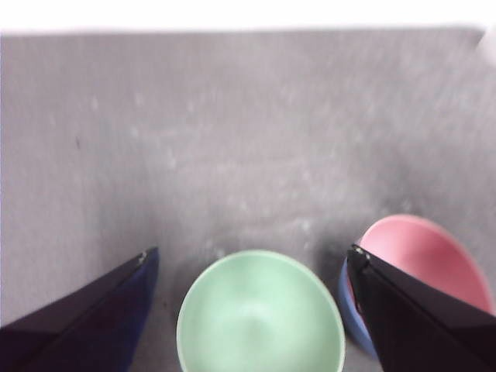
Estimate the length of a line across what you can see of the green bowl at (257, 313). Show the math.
Real span ≈ 14.7 cm
Opposite edges: (180, 311), (338, 311)
Apparent span = 338 - 180 = 158 px
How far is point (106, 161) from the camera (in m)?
0.493
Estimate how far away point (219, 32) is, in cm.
75.8
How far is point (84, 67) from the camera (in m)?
0.613
